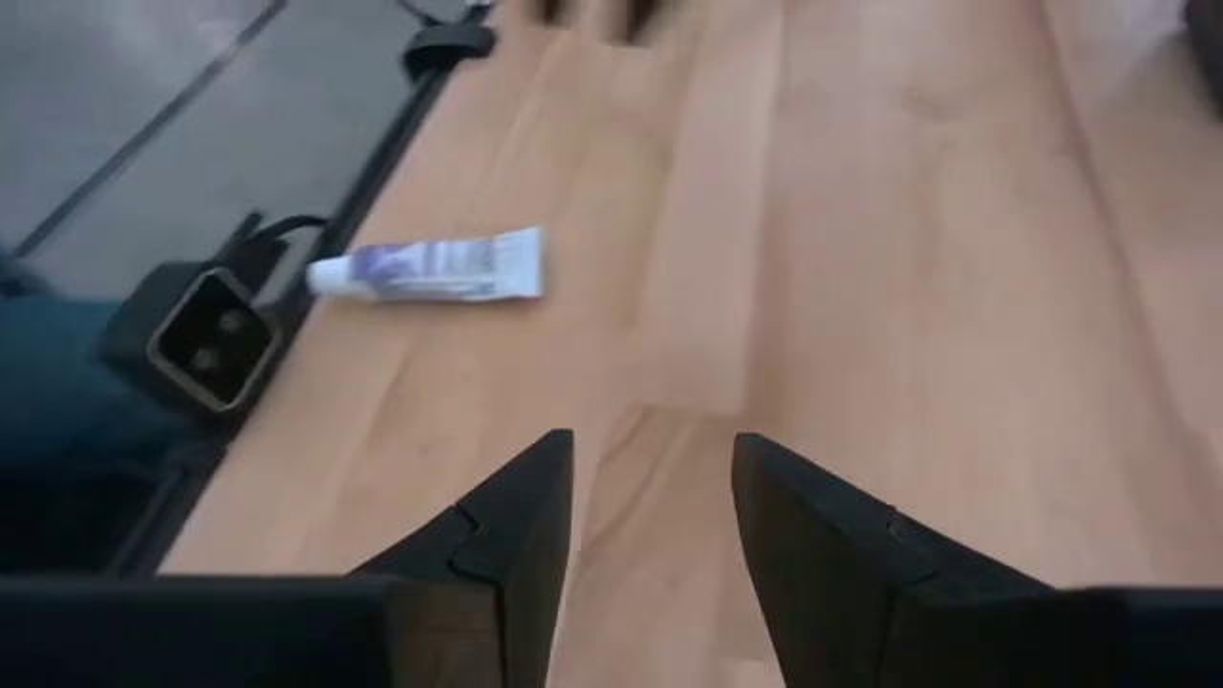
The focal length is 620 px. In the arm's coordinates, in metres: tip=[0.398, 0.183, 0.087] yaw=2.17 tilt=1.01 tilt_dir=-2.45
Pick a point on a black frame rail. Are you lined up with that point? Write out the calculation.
Black frame rail: at (364, 192)
Where the gripper would land if it went straight down: (694, 605)
Error right in the image ≈ -0.156 m
Error up in the image ≈ 0.213 m
Image right, in the arm's axes = (cos(yaw), sin(yaw)) = (cos(2.17), sin(2.17)) = (-0.564, 0.826)
Image up, in the arm's axes = (-sin(yaw), cos(yaw)) = (-0.826, -0.564)
Move = error right × image right + error up × image up = -0.156 × (-0.564, 0.826) + 0.213 × (-0.826, -0.564) = (-0.088, -0.249) m
New position = tip + move = (0.398, 0.183) + (-0.088, -0.249) = (0.310, -0.066) m
Distance to move = √((-0.088)² + (-0.249)²) = 0.264 m
Lined up (within 0.02 m)? 0.264 ≥ 0.02, so no
